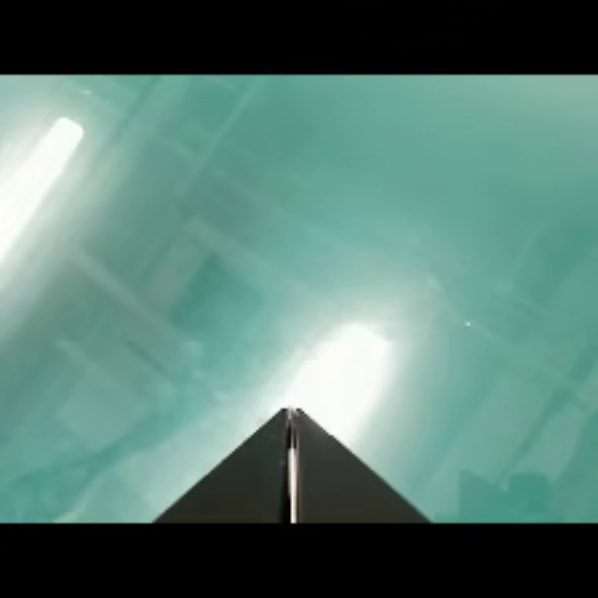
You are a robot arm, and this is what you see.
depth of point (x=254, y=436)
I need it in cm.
about 14.5 cm

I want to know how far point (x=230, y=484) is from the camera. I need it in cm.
about 11.9 cm

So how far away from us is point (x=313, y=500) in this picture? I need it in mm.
about 118 mm

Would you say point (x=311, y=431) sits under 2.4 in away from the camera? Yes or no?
no

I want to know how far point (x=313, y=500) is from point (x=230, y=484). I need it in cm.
about 1.6 cm

